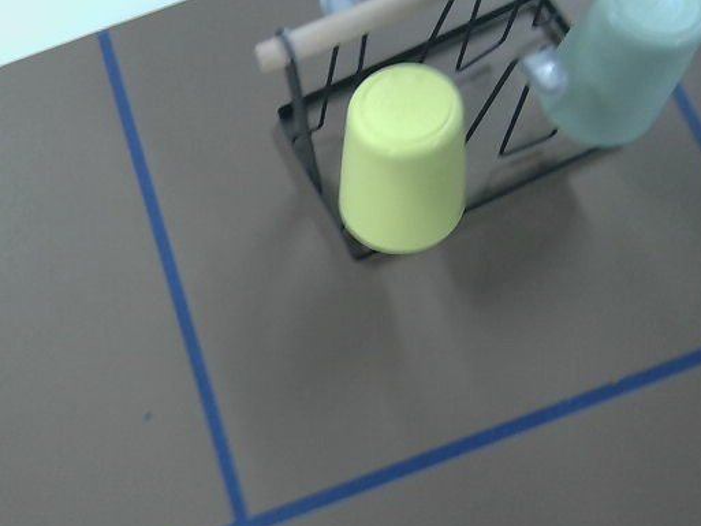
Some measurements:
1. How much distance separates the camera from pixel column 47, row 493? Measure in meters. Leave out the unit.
0.431
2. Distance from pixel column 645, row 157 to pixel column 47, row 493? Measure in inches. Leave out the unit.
19.5
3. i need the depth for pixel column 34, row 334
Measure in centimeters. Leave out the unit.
45.7
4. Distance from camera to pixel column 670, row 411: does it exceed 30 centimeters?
Yep.
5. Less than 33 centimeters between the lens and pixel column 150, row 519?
Nope.
